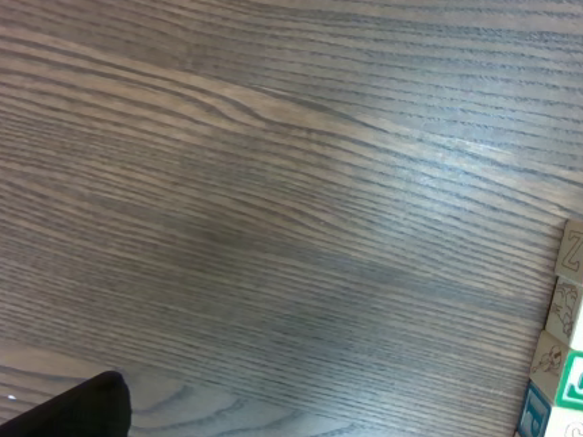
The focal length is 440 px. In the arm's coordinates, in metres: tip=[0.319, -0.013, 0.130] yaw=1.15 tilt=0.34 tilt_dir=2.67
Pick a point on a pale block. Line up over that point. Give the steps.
Pale block: at (566, 370)
Spot straight below the gripper: (346, 276)
Offset right in the image ≈ 0.106 m
Offset up in the image ≈ -0.039 m
Image right, in the arm's axes = (cos(yaw), sin(yaw)) = (cos(1.15), sin(1.15)) = (0.408, 0.913)
Image up, in the arm's axes = (-sin(yaw), cos(yaw)) = (-0.913, 0.408)
Move = offset right × image right + offset up × image up = 0.106 × (0.408, 0.913) + (-0.039) × (-0.913, 0.408) = (0.079, 0.081) m
Goal = tip + move = (0.319, -0.013) + (0.079, 0.081) = (0.398, 0.068) m
Distance to move = √(0.079² + 0.081²) = 0.113 m
Already lined up (within 0.02 m)? 0.113 ≥ 0.02, so no
